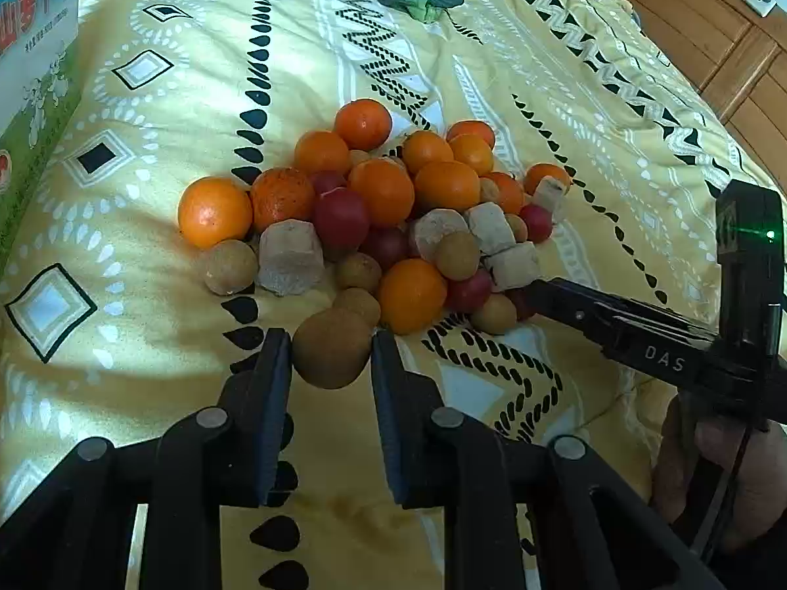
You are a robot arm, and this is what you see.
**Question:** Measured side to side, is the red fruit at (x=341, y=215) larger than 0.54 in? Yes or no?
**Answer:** Yes

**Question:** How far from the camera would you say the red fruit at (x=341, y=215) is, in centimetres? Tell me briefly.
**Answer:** The z-distance from the camera to the red fruit at (x=341, y=215) is 18.8 cm.

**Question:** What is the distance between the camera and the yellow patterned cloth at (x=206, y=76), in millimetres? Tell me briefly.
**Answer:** The camera is separated from the yellow patterned cloth at (x=206, y=76) by 255 mm.

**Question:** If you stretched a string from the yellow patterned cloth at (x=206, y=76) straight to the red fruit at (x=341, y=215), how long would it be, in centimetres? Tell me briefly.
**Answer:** Straight-line distance, the yellow patterned cloth at (x=206, y=76) to the red fruit at (x=341, y=215): 15.3 cm.

